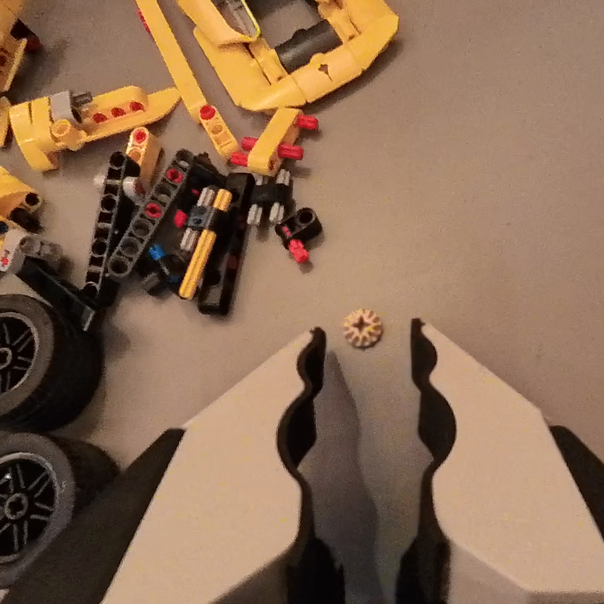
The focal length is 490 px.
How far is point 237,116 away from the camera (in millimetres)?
212

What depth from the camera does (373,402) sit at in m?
0.148

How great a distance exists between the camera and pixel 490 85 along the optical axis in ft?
0.608

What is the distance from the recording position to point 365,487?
0.138 m

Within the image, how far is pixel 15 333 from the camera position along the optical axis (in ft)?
0.577

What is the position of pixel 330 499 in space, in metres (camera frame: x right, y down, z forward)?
(0.009, 0.060, 0.140)

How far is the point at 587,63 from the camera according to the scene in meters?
0.177

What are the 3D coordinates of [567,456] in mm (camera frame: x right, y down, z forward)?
(48, 28, 78)

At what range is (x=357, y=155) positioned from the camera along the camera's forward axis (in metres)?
0.189

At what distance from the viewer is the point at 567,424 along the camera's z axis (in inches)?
5.05

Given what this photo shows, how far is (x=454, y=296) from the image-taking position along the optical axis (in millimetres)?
155
